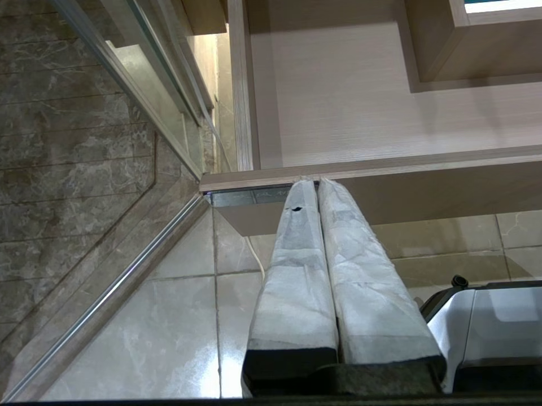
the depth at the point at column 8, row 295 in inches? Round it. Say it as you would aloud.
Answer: Twenty-eight inches
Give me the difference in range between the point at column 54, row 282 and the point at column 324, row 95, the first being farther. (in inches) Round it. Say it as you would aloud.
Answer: Seven inches
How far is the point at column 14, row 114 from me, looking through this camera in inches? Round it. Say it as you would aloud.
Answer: Thirty-two inches
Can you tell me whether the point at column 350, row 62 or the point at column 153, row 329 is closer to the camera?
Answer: The point at column 350, row 62
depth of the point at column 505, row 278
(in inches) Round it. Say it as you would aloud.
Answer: Twenty-eight inches
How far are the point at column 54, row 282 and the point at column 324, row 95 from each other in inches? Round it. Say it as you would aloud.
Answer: Twenty-four inches
